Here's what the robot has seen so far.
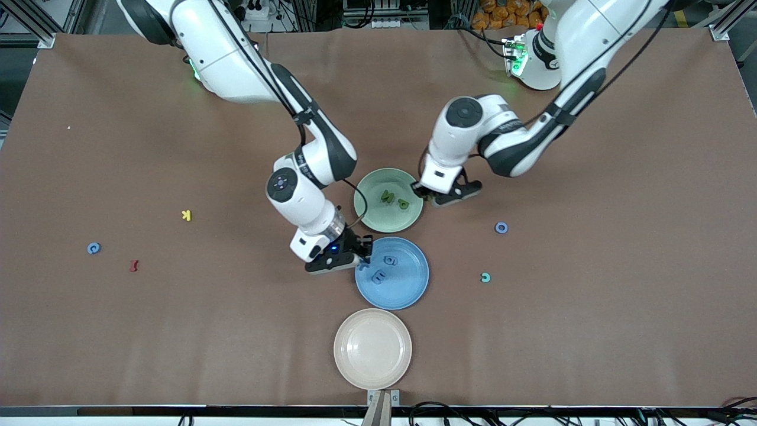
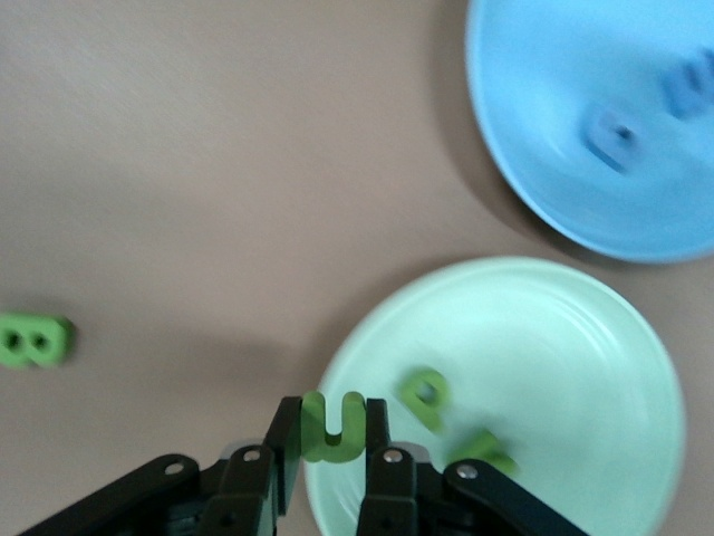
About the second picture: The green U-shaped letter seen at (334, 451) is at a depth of 15.0 centimetres.
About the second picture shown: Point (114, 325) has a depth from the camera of 21.1 centimetres.
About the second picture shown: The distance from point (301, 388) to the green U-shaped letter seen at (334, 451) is 7.8 centimetres.
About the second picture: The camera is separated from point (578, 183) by 22.1 centimetres.
